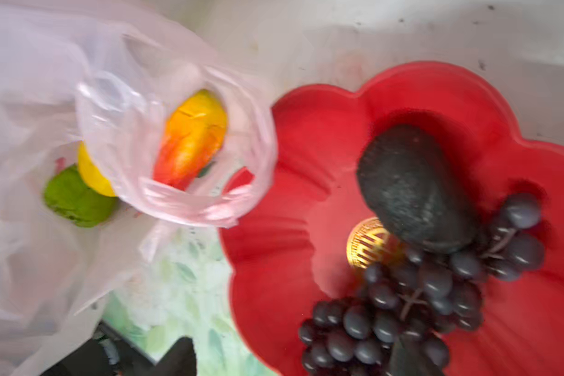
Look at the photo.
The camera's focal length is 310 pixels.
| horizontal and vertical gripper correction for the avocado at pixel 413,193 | right 0.064 m and up 0.004 m |
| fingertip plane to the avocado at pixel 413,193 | 0.084 m |
